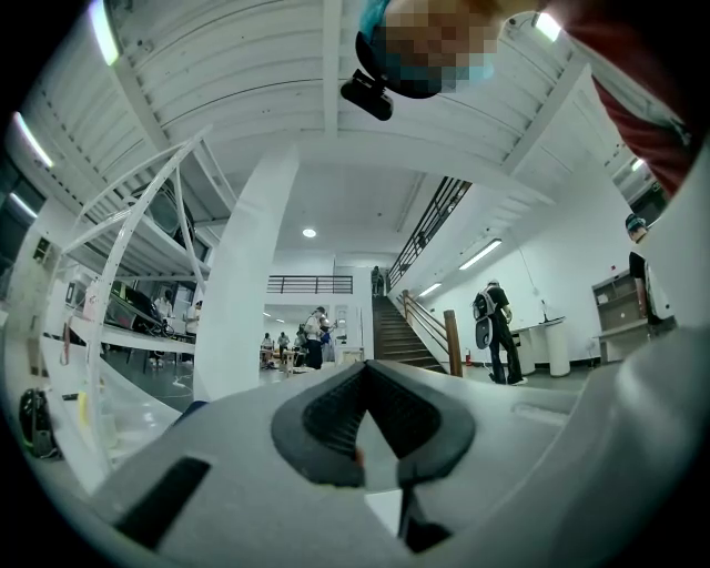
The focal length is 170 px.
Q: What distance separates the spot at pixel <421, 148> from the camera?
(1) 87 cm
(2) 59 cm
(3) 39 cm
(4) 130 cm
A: (4) 130 cm
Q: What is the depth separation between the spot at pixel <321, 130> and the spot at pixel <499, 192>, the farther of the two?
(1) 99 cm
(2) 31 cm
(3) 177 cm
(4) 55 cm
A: (4) 55 cm
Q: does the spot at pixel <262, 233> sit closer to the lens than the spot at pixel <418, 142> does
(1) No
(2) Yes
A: (2) Yes
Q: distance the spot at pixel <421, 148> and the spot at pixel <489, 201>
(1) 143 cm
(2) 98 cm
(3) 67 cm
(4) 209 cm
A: (1) 143 cm
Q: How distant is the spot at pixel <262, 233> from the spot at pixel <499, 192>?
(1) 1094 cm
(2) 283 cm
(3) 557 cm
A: (2) 283 cm
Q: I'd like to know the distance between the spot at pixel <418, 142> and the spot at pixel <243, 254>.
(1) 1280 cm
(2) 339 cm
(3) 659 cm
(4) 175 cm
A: (4) 175 cm
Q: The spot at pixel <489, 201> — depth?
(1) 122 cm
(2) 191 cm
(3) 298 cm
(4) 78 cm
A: (2) 191 cm
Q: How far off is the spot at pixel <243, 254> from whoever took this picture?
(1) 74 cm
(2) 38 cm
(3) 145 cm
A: (1) 74 cm
